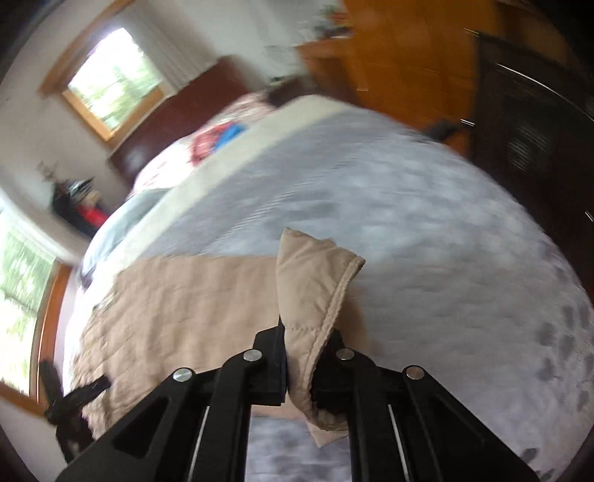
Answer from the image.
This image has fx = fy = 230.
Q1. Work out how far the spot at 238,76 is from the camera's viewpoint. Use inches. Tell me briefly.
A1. The camera is 70.6 in from the spot at 238,76.

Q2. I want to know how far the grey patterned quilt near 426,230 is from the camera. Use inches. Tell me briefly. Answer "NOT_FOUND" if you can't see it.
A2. It's 7.5 in away.

